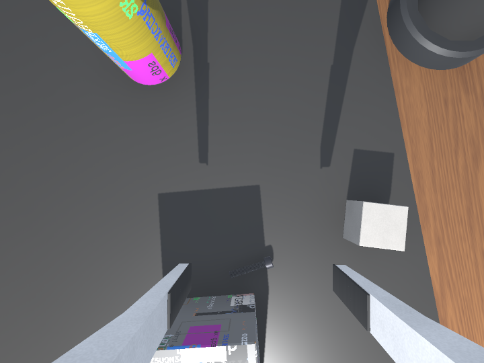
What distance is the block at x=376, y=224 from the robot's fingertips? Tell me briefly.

Distance is 91 millimeters.

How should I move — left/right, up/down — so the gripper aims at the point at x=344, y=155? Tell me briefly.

Move the gripper 74 millimeters right and 80 millimeters up.

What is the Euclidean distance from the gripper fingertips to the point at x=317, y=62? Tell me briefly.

My estimate: 180 millimeters.

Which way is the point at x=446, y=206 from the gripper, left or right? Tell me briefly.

Right, as far as I can tell.

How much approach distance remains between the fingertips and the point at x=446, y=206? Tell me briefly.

59 millimeters in the pointing direction.

